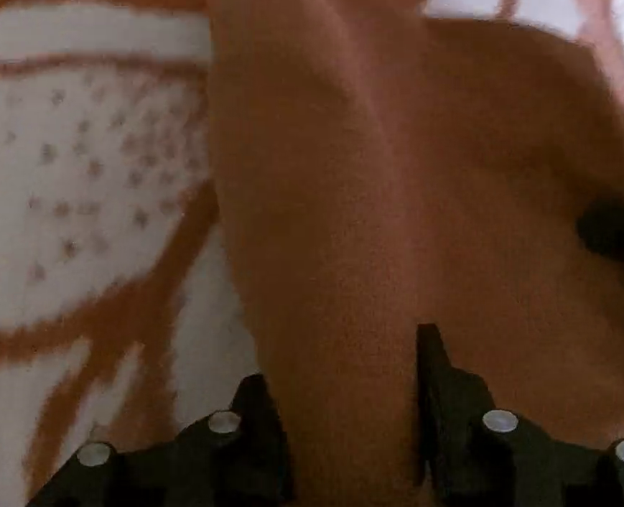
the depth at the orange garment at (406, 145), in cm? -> 17.8 centimetres
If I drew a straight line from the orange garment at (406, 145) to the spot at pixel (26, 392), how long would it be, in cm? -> 18.0 centimetres
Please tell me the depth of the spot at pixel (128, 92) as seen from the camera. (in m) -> 0.188 metres
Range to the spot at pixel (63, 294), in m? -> 0.149 metres
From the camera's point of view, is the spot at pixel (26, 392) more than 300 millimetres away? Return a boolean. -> False
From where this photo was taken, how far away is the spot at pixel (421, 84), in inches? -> 7.5 inches
